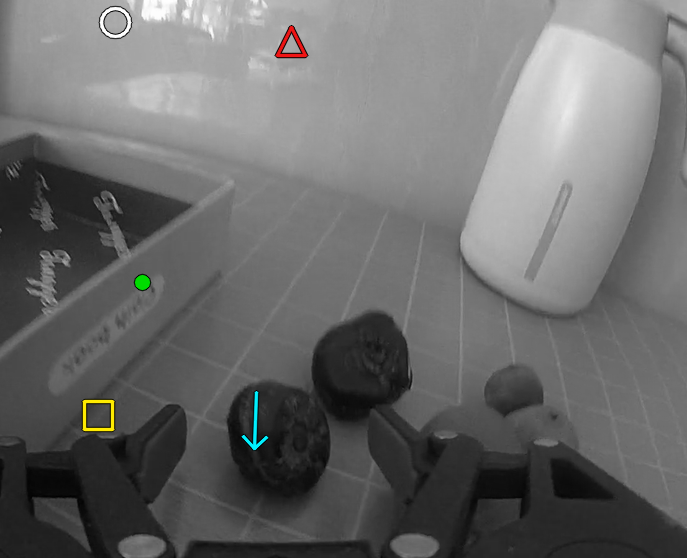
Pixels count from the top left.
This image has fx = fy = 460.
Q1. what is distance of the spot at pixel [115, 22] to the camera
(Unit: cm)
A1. 43.7 cm.

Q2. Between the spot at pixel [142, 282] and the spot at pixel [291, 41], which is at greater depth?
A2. The spot at pixel [291, 41].

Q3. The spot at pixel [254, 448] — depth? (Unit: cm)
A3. 14.1 cm.

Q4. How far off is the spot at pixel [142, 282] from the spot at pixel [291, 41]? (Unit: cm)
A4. 34.1 cm.

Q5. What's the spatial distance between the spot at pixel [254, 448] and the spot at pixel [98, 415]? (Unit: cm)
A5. 7.2 cm.

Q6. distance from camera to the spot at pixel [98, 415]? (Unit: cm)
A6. 16.1 cm.

